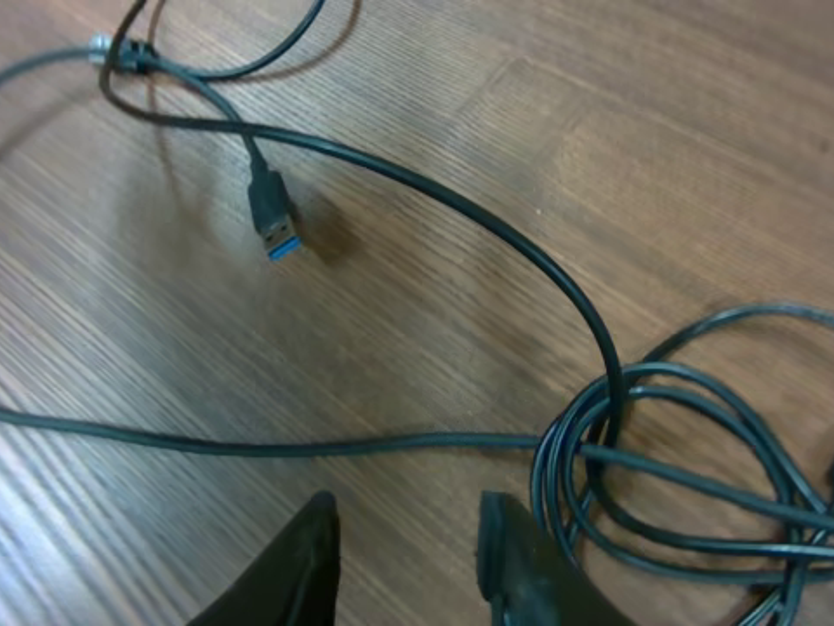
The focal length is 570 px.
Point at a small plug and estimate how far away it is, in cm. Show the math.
Position in the image: (270, 199)
Endpoints: (250, 212), (291, 204)
Apparent size = √((291 - 250)² + (212 - 204)²) = 42 px
Actual size ≈ 1.5 cm
Distance from the camera = focal length · actual size / apparent size = 570 · 1.5 / 42 = 20.4 cm
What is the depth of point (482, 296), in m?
0.195
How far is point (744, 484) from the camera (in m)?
0.166
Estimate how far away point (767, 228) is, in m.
0.190
